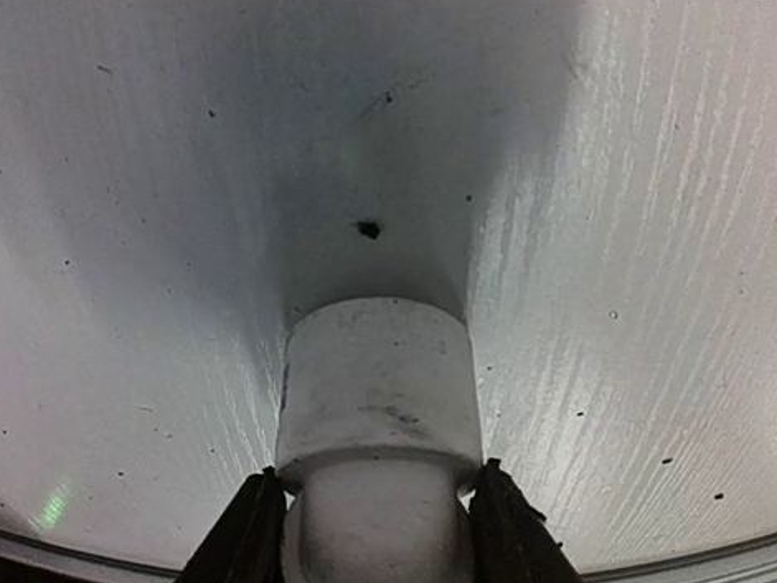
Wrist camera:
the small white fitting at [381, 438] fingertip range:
3 centimetres.
